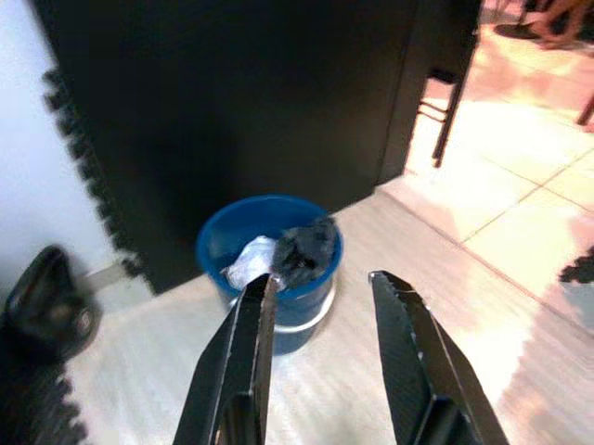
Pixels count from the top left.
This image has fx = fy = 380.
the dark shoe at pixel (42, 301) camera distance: 79.8 cm
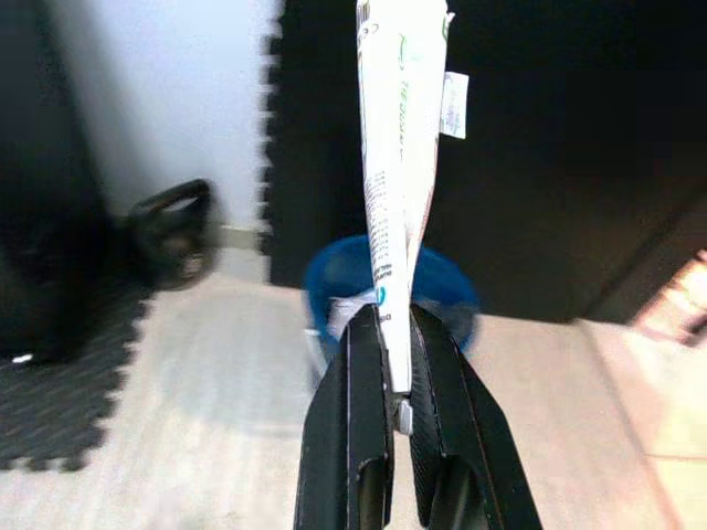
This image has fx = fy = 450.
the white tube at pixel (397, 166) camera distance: 11.0 cm
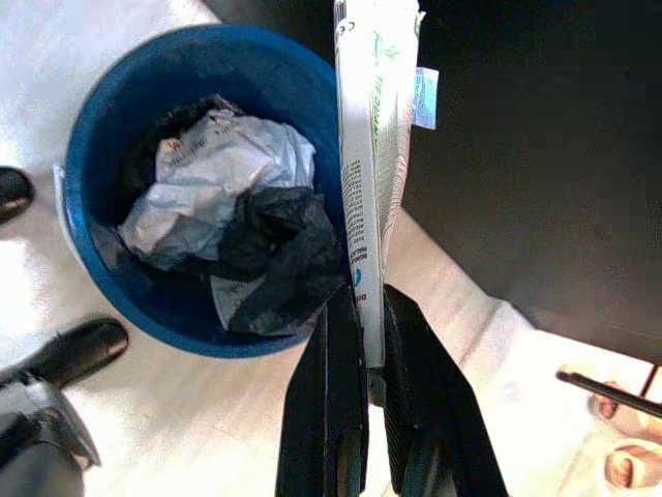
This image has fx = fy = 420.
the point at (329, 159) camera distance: 48.0 cm
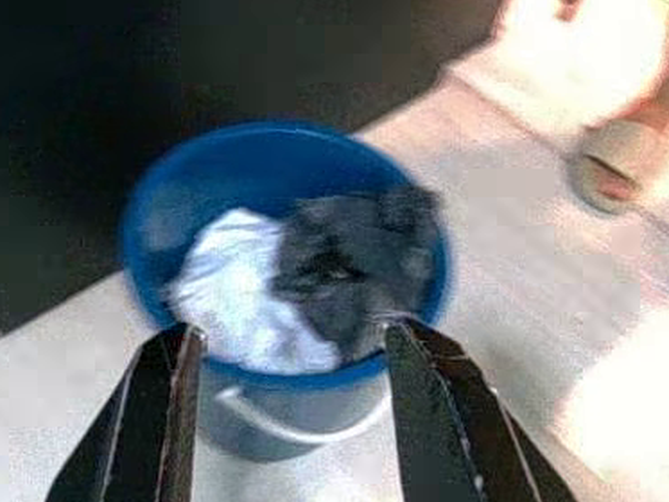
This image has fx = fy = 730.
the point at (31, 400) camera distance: 81.0 cm
